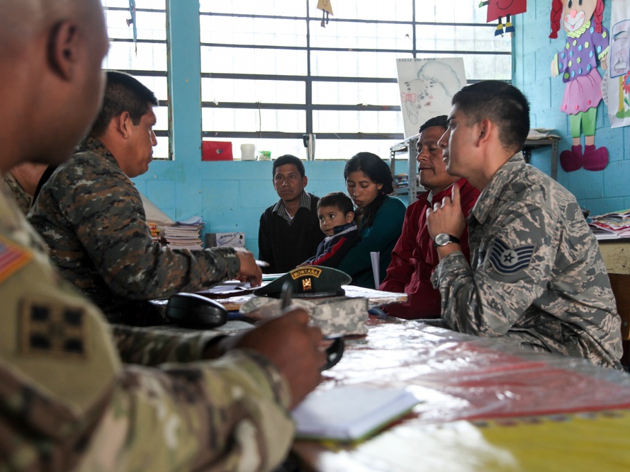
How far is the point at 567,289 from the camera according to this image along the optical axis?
1.47m

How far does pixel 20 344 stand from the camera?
35cm

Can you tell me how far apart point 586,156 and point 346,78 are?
2.33m

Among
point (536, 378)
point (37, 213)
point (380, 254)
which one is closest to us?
point (536, 378)

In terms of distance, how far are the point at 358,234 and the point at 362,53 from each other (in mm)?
3118

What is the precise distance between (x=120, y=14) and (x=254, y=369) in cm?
530

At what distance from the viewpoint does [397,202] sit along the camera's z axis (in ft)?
10.3

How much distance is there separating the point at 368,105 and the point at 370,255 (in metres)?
3.09

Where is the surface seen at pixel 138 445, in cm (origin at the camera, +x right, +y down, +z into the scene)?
(-12, 15, 39)

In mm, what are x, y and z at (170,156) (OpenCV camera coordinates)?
(-1320, -724, 5155)

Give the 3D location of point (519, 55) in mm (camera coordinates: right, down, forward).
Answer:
(1986, -1760, 5588)

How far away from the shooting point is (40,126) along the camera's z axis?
20.6 inches

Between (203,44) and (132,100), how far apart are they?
3.87 m

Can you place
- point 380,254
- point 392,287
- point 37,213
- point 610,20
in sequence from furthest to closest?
point 610,20 → point 380,254 → point 392,287 → point 37,213

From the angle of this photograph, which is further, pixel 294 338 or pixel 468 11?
pixel 468 11

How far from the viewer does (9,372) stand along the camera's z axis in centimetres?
34

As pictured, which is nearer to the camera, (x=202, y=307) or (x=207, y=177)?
(x=202, y=307)

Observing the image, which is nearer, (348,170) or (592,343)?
(592,343)

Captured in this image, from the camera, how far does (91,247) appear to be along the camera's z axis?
53.9 inches

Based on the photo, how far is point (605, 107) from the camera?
423 centimetres

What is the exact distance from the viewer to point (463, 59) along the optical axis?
5720 millimetres

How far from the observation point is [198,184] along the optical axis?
5115mm

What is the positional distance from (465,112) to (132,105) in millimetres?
994
